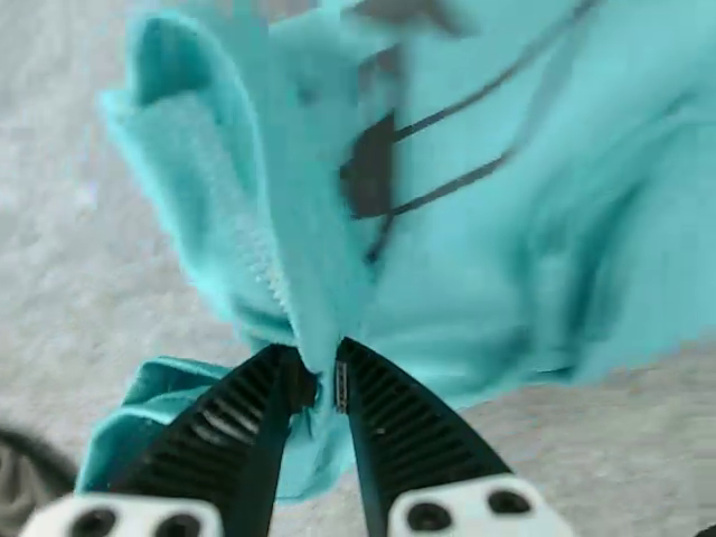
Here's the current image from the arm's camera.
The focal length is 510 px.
> What's the distance from my viewpoint to the spot at pixel (544, 101)? Answer in inches.
5.6 in
> Depth reading at the spot at pixel (25, 261)? Answer in inches.
6.8 in
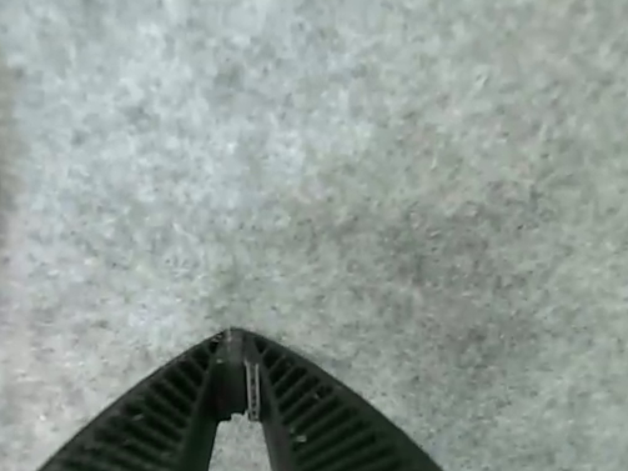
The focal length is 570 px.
> What's the distance from my viewpoint to the spot at pixel (567, 173)? Answer in inches.
4.4 in
> Depth reading at the spot at pixel (332, 465)? Answer in inches.
3.3 in
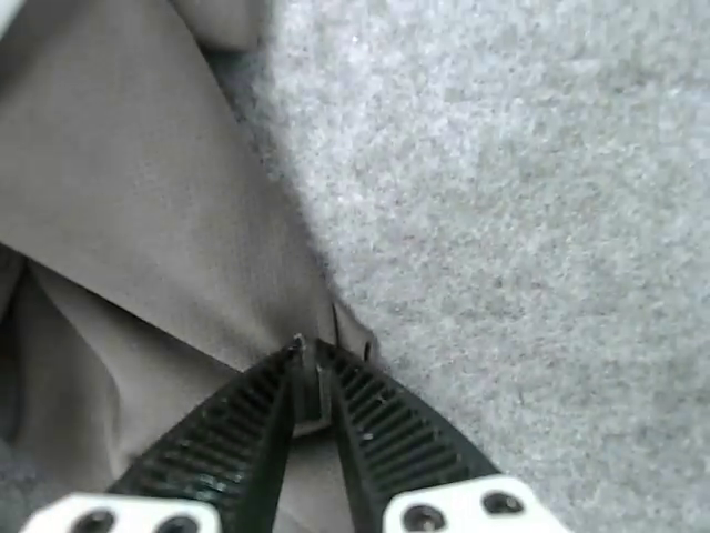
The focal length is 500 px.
> What's the distance from my viewpoint to the spot at pixel (78, 369)? Answer in inches.
5.0 in
> Depth reading at the spot at pixel (377, 444)? Answer in inches.
3.4 in
